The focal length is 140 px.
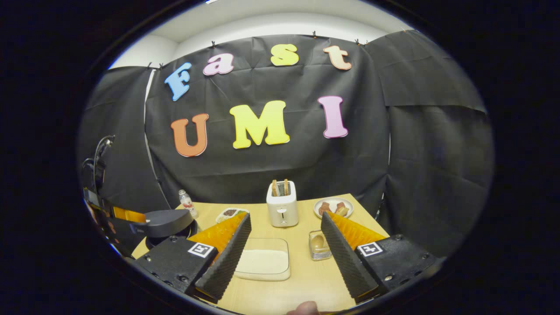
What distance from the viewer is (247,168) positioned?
0.866m

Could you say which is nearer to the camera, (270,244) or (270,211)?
(270,244)

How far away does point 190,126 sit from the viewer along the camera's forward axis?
771mm

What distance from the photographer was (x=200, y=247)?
6.2 centimetres

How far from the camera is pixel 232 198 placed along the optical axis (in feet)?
2.939

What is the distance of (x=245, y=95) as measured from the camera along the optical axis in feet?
2.619

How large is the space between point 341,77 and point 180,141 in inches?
49.20

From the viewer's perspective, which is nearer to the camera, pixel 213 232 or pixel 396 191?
pixel 213 232

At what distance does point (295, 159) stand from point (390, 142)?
751 mm

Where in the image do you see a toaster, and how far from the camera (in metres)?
(282,204), 0.533 metres

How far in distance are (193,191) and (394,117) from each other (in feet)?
5.183

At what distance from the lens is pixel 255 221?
0.621 meters

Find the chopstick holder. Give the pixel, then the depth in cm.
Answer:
(318, 246), 35.6 cm

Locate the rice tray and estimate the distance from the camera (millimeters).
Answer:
[264,264], 328 millimeters

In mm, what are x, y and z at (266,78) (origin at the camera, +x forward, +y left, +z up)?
(777, 104, 625)

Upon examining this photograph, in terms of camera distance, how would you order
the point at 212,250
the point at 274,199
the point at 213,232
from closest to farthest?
the point at 212,250, the point at 213,232, the point at 274,199

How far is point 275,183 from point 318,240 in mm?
363

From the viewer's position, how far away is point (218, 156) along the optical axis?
0.843 meters

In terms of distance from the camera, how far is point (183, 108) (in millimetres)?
735

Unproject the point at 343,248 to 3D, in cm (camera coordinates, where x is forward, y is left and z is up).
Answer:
(7.5, -4.5, -7.2)
